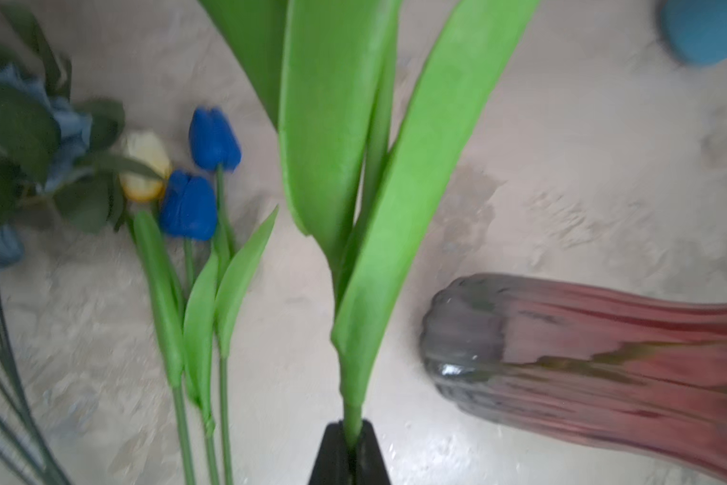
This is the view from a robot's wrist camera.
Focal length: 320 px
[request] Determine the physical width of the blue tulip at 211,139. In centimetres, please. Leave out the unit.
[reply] 3.1
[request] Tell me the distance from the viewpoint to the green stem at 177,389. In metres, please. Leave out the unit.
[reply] 0.221
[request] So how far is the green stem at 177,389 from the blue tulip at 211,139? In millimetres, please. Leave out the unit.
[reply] 164
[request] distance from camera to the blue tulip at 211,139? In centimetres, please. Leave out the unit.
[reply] 22.3
